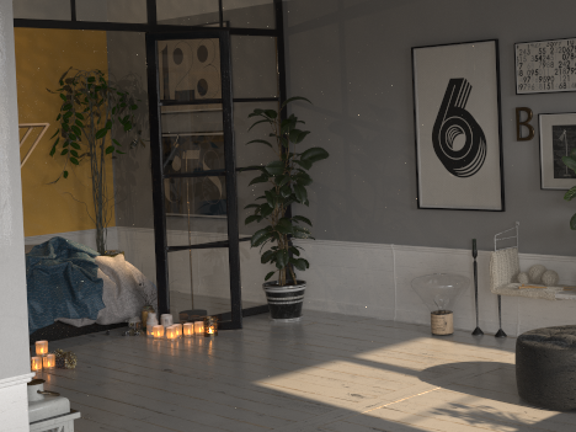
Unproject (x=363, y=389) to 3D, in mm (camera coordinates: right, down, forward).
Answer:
(449, 1017, 6464)

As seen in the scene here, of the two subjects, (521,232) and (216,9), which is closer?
(521,232)

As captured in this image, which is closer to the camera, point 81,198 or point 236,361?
point 236,361

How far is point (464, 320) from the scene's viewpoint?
26.5ft

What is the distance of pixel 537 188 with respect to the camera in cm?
749

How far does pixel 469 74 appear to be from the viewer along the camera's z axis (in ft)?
25.6

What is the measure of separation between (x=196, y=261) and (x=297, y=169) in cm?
105

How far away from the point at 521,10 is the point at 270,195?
7.98 feet

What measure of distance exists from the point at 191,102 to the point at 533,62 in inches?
104

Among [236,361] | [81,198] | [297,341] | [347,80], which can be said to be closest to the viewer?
[236,361]

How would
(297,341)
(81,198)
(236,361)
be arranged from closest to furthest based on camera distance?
(236,361), (297,341), (81,198)

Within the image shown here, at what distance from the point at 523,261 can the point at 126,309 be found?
314 centimetres

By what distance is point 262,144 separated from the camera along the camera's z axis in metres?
9.17

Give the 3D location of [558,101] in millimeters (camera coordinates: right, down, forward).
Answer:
(1844, -779, 7292)

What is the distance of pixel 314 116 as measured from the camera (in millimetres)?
9084

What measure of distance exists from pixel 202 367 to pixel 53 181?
420cm

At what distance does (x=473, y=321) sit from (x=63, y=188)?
4.75 m

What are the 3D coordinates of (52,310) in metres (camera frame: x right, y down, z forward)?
(-1.74, 0.70, 8.31)

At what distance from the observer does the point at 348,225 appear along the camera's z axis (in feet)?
29.2

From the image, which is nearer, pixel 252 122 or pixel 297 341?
pixel 297 341

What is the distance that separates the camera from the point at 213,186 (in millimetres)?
8439

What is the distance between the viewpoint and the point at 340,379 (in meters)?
6.74

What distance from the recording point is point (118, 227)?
1132 cm
